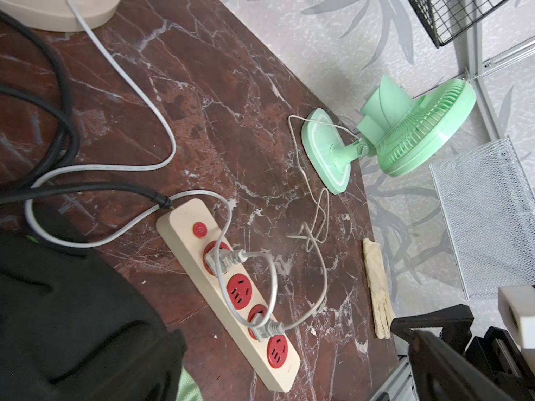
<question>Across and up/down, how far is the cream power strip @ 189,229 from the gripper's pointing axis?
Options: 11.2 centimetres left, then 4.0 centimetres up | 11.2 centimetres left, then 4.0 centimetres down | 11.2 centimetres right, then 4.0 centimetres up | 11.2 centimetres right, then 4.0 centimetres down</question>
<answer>11.2 centimetres left, then 4.0 centimetres down</answer>
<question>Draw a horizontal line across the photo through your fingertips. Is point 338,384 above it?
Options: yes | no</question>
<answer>no</answer>
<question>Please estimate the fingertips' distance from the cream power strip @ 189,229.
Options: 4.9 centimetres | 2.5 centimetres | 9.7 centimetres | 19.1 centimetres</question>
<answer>19.1 centimetres</answer>
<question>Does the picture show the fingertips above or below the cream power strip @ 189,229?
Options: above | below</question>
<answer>below</answer>
